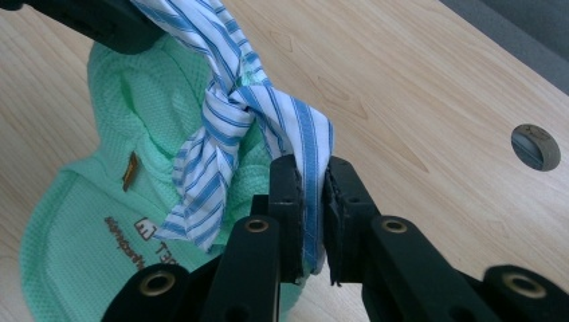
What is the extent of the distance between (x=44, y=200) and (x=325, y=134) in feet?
0.742

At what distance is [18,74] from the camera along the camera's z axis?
246 mm

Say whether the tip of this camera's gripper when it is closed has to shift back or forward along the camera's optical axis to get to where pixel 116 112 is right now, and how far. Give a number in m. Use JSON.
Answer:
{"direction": "forward", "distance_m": 0.024}

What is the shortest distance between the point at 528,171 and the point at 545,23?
1198 mm

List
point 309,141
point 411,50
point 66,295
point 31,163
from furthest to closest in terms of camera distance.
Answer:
point 411,50 > point 31,163 > point 66,295 > point 309,141

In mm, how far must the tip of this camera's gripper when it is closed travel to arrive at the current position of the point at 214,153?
37

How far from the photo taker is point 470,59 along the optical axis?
0.305m

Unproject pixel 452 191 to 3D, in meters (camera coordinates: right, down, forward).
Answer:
(0.146, 0.026, 0.251)

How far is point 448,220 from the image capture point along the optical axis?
0.790 feet

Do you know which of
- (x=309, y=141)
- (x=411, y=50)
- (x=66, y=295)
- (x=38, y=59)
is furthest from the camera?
(x=411, y=50)

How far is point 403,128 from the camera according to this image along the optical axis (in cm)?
26.7

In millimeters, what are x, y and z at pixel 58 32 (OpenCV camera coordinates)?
(-206, -117, 265)

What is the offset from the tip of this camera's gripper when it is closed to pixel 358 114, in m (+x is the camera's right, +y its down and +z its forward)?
(0.060, -0.049, 0.155)

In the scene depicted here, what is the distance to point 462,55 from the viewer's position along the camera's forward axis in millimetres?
306

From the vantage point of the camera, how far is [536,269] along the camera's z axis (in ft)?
0.769

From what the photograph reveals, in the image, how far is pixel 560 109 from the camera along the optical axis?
0.294 metres

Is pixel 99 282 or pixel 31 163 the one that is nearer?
pixel 99 282

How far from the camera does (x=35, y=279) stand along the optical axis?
191 mm

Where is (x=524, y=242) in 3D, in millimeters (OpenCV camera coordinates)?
(200, 68, 241)

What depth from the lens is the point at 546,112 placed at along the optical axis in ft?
0.957

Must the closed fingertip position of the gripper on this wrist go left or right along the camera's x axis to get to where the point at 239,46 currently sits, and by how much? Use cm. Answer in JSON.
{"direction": "left", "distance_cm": 2.3}

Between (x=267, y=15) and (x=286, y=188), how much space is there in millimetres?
273

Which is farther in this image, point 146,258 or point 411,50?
point 411,50

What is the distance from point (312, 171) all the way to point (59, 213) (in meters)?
0.210

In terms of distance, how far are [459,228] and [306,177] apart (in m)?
0.216

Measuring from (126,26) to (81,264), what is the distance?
0.172 metres

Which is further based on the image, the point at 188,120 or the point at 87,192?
the point at 87,192
